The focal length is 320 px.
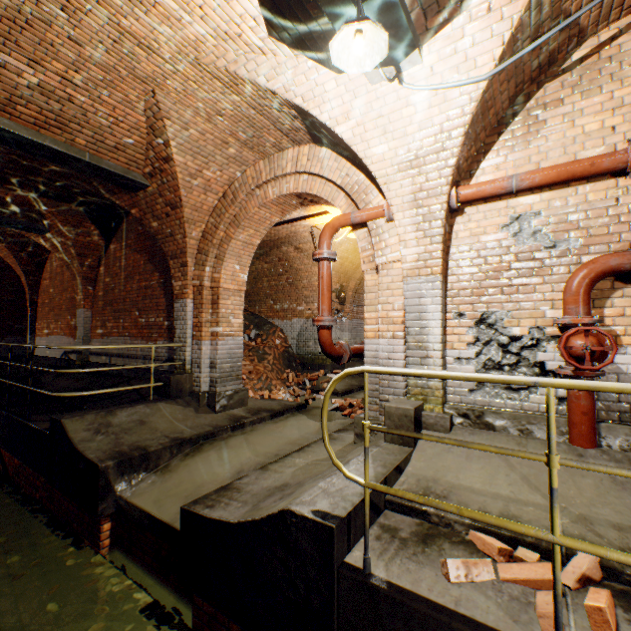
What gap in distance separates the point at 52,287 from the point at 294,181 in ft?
35.9

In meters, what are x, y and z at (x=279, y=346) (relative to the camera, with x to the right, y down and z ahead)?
(-1.31, 1.13, 11.65)

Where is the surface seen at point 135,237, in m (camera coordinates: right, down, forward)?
(-4.74, -2.04, 8.38)

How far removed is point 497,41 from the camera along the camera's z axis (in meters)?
2.93

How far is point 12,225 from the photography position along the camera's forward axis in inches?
325

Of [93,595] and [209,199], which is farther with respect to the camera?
[209,199]

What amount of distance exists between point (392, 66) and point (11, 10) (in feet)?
12.7

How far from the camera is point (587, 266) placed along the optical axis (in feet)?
10.2

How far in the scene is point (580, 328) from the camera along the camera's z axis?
2708mm

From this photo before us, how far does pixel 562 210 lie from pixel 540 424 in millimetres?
2271

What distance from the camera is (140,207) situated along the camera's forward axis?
659 cm

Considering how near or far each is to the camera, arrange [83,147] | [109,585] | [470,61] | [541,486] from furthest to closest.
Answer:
[83,147]
[109,585]
[470,61]
[541,486]

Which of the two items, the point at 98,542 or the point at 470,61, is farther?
the point at 98,542

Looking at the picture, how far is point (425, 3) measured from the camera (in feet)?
9.26

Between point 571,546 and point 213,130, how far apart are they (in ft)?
19.8

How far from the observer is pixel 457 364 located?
390cm

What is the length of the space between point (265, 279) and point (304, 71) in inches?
349

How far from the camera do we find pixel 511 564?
2065 millimetres

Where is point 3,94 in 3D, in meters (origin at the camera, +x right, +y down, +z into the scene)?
(-3.93, -2.79, 4.02)

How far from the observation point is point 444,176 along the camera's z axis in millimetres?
3716

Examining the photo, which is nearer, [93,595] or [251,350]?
[93,595]

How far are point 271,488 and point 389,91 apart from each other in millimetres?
4421

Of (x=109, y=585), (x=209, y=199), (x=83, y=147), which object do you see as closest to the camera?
(x=109, y=585)
